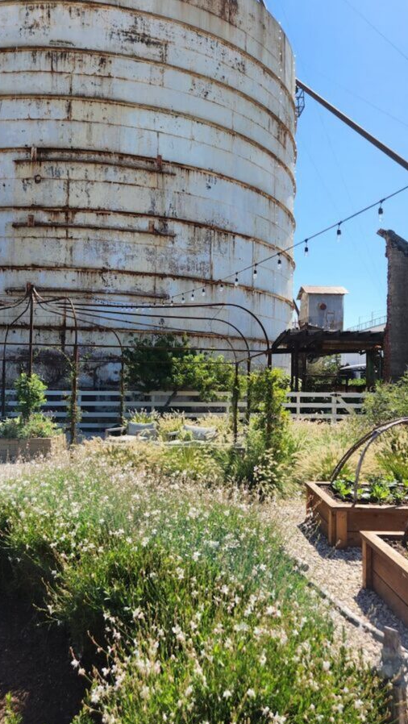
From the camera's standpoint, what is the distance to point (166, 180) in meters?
19.8

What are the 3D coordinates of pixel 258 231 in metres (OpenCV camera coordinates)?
(2.31, -5.54, 22.84)

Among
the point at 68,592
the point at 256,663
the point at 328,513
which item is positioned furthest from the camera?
the point at 328,513

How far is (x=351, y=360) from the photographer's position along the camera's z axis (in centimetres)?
5700

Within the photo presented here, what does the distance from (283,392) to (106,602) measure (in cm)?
624

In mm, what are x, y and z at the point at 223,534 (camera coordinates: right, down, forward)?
(157, 1372, 4279)

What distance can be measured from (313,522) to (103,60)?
18.3 metres

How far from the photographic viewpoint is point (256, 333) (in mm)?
22848

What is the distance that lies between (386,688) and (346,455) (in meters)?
4.30

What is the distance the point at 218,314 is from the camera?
2133 cm

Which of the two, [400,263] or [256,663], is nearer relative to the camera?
[256,663]

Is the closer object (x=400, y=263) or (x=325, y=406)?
(x=325, y=406)

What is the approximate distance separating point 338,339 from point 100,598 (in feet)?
57.1

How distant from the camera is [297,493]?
7781mm

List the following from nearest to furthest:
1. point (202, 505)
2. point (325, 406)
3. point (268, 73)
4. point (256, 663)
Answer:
point (256, 663) < point (202, 505) < point (325, 406) < point (268, 73)

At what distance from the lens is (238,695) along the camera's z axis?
2262 mm

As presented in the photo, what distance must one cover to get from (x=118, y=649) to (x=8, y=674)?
0.93 meters

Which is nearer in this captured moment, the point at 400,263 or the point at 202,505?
the point at 202,505

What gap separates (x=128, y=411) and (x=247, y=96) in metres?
14.1

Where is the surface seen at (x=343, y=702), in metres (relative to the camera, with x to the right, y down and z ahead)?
(0.60, 1.46, 2.31)

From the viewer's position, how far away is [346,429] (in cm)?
1074

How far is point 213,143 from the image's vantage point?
20.8m

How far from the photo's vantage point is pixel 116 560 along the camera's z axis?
3750 millimetres
